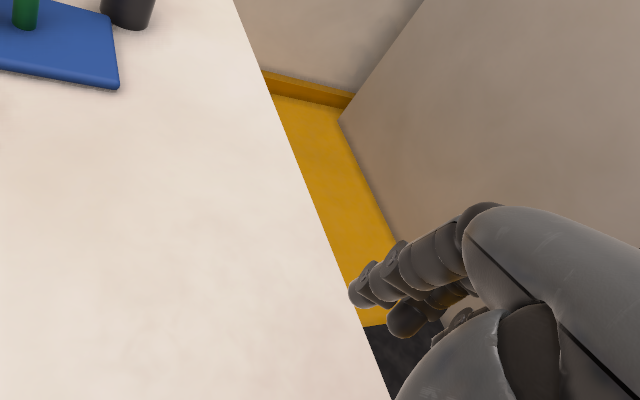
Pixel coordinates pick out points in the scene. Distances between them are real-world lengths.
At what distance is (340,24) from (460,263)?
1.975 m

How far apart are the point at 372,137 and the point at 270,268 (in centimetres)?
161.7

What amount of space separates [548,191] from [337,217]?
747 mm

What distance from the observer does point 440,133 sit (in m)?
1.705

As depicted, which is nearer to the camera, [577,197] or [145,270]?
[145,270]

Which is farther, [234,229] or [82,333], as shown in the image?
[234,229]

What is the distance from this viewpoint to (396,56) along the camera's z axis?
6.282 ft

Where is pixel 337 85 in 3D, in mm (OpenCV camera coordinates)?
(87, -569, 2246)

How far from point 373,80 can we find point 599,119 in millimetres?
985

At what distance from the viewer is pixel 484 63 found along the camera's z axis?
156.7 centimetres

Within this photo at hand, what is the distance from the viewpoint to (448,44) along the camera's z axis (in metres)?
1.697

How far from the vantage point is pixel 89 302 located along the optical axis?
0.345 m

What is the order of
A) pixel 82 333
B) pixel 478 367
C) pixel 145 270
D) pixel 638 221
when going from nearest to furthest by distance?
pixel 478 367
pixel 82 333
pixel 145 270
pixel 638 221

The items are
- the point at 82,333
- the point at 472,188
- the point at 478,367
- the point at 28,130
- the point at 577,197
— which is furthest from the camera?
the point at 472,188

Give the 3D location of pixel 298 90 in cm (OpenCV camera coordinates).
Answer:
(-10.1, -51.3, 211.7)

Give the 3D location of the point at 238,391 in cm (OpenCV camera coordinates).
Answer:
(-6.5, 15.3, 36.1)

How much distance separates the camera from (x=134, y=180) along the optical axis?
1.433 feet

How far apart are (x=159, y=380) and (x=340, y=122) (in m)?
1.945

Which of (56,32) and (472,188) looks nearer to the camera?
(56,32)

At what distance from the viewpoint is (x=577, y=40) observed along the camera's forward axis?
1.320 metres

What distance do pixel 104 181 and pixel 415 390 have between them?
0.400 metres

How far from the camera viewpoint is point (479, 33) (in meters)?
1.590

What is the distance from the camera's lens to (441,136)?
1.701 meters
